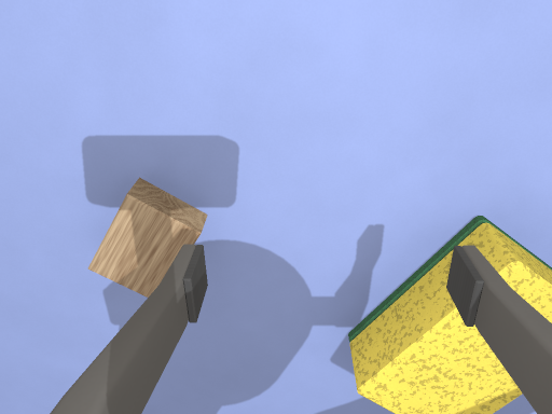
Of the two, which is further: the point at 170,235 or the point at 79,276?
the point at 79,276

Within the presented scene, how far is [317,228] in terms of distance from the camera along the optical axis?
0.211m

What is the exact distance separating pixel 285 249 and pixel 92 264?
9.2 centimetres

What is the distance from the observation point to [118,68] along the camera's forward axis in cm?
17.9

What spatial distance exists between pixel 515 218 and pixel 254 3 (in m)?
0.154

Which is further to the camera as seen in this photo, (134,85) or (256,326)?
(256,326)

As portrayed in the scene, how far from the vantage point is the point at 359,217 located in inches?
8.18

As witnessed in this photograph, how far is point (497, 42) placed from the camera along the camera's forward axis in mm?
169

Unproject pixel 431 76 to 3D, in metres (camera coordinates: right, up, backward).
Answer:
(0.064, 0.054, -0.176)

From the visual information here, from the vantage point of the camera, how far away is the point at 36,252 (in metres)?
0.224

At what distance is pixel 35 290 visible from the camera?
0.772 feet

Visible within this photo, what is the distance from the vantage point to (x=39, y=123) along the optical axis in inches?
7.51

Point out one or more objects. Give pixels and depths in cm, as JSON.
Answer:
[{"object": "block", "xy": [146, 237], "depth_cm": 19.4}, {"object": "sponge", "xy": [432, 340], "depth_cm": 18.9}]

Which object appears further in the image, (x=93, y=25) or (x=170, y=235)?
(x=170, y=235)

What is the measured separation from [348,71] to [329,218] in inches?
2.72

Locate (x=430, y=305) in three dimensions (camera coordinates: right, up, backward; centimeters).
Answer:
(7.1, -4.5, -19.7)

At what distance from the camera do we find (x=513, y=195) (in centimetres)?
20.0

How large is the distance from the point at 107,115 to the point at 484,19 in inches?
6.26
